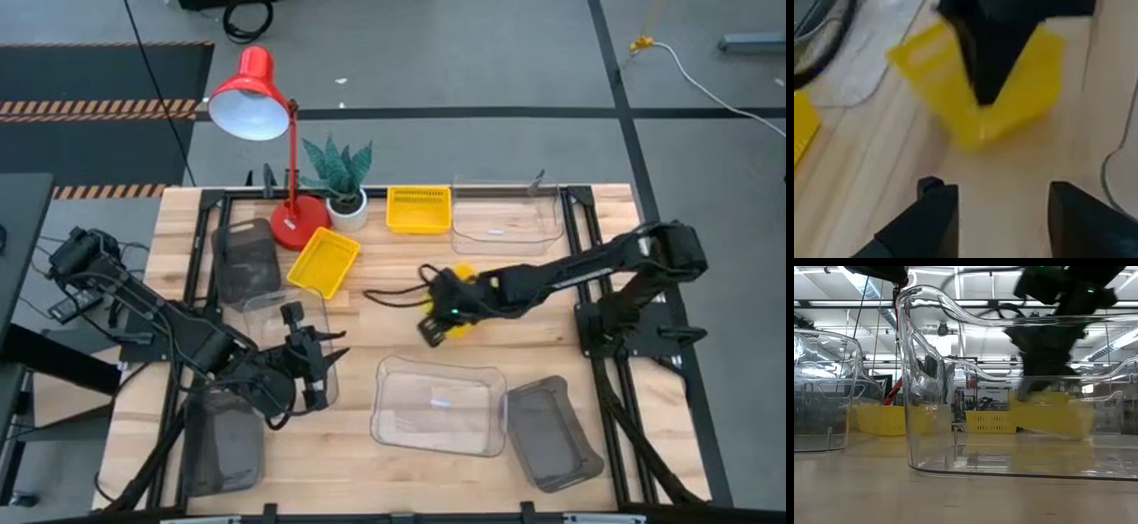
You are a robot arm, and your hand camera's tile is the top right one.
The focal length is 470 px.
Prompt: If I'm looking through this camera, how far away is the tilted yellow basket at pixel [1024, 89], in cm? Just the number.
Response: 38.5

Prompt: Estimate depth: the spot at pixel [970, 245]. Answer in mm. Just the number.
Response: 361

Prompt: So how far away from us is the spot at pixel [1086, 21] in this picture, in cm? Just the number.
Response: 47.7

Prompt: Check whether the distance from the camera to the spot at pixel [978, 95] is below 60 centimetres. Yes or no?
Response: yes

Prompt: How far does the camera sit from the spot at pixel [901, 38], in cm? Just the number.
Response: 57.7

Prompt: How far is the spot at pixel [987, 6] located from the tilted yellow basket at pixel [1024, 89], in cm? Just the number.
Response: 15.8

